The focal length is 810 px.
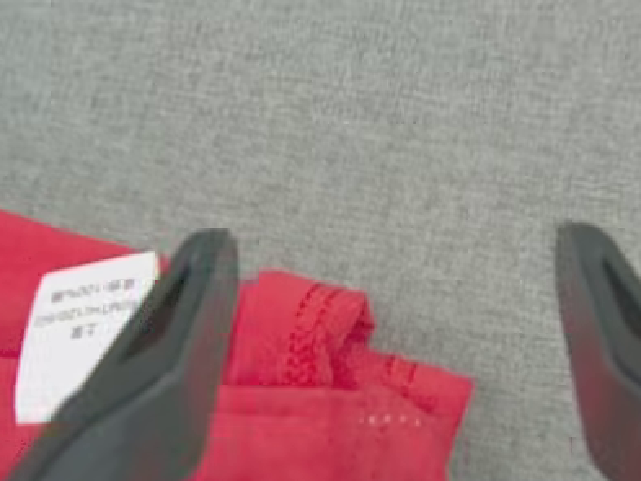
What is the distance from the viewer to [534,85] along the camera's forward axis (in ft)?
0.631

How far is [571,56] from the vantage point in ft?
0.634

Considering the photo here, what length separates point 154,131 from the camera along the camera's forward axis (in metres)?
0.206

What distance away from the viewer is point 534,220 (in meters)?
0.184

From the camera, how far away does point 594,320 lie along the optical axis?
0.300ft

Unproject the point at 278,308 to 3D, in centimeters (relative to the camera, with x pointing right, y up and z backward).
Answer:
(-0.8, -1.4, -16.3)

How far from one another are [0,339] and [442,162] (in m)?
0.107

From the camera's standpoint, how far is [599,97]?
0.189m

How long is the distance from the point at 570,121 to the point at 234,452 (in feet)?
0.358

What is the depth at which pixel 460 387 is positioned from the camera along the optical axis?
16.3 centimetres

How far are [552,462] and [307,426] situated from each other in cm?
6.0

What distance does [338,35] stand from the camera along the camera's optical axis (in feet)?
0.672

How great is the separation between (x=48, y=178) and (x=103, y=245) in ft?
0.095

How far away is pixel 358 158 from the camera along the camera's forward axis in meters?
0.195

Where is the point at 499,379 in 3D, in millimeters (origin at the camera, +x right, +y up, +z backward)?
(40, -30, -176)

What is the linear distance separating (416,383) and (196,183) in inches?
3.00

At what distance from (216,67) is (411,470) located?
11.7 cm

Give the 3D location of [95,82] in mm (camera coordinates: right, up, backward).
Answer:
(-59, 42, -213)
